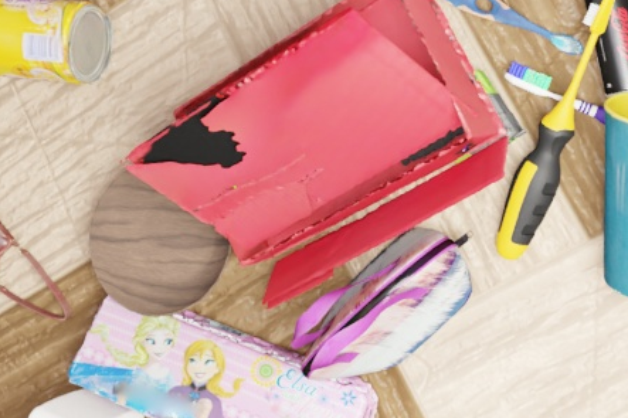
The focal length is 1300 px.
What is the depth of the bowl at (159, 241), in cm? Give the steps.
Edges: (92, 209), (211, 288)
Physical span: about 11.0 cm
Span in pixels = sqrt((211 - 92)^2 + (288 - 209)^2) = 143 px
Depth = focal length * physical span / span in pixels = 1300 * 11.0 / 143 = 100.0 cm
